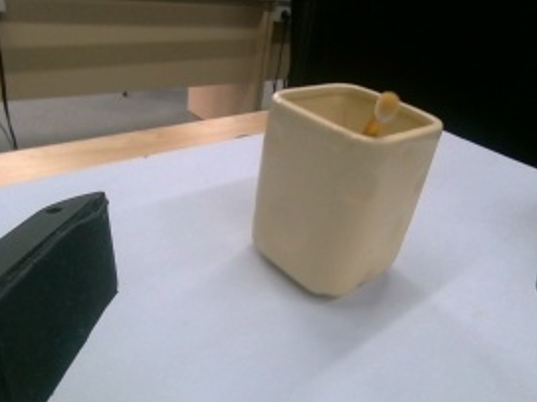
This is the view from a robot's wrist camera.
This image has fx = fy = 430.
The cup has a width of ten centimetres.
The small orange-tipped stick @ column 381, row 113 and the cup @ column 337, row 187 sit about seven centimetres from each other.
